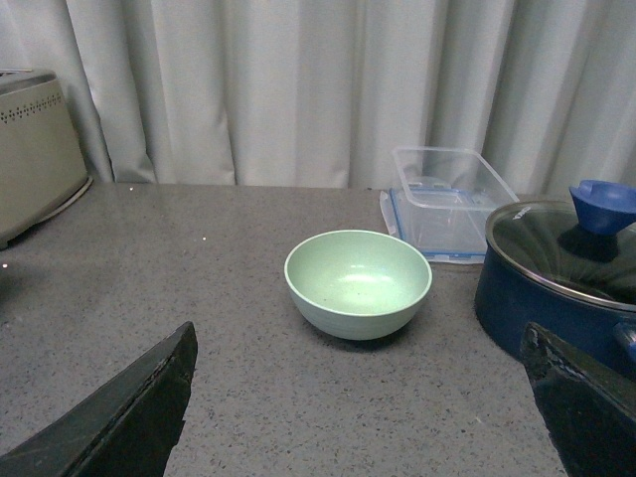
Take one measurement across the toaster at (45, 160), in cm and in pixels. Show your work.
Actual span ≈ 21.7 cm
Opposite edges: (45, 70), (45, 218)
Span in pixels = 218 − 70 = 148 px
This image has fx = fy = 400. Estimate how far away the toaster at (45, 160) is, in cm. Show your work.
Depth = focal length × actual span / span in pixels = 400 × 21.7 / 148 = 58.6 cm
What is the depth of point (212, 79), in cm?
59.6
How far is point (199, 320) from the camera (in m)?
0.40
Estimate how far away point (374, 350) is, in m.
0.37
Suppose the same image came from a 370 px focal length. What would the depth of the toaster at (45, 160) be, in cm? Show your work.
Depth = focal length × actual span / span in pixels = 370 × 21.7 / 148 = 54.2 cm
